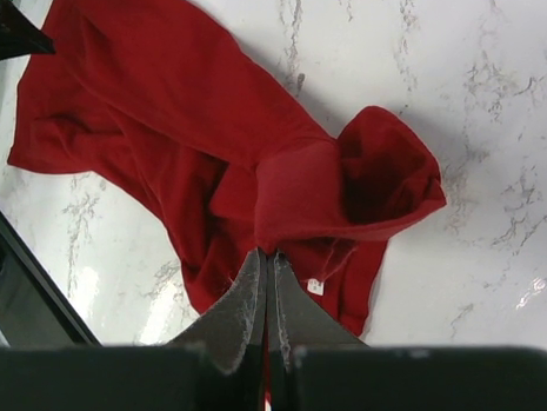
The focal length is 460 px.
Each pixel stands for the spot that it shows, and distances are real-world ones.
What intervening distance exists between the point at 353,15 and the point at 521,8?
0.387 feet

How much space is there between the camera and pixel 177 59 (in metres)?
0.443

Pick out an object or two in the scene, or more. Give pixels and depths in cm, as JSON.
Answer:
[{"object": "shirt", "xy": [169, 128], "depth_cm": 44.0}]

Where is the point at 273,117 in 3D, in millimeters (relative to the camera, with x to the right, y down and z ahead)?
(0, -73, 380)

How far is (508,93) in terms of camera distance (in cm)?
29.3

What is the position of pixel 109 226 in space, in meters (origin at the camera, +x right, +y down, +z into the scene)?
(-0.191, 0.025, 0.536)

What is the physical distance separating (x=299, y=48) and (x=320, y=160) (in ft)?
0.407

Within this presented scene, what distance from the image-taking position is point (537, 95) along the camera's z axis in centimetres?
28.3

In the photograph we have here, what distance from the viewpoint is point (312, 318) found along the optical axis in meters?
0.092

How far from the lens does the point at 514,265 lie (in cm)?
29.4

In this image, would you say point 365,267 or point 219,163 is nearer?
point 365,267

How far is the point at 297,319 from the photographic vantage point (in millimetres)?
91

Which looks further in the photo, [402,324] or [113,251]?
[113,251]

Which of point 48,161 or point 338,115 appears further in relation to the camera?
point 48,161

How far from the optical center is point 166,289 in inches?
19.05

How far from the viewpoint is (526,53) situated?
0.286m

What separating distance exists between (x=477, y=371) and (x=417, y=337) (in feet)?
1.058

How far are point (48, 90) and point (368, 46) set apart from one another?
1.454ft
